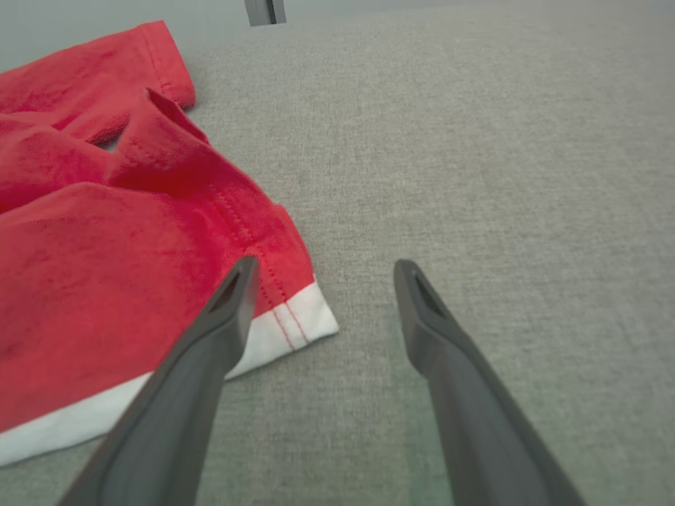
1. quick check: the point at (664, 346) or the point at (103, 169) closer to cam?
That would be the point at (664, 346).
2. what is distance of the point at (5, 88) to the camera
I'd say 8.1 in.
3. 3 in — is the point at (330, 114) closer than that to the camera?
no
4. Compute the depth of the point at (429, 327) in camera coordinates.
Estimated at 3.2 in.
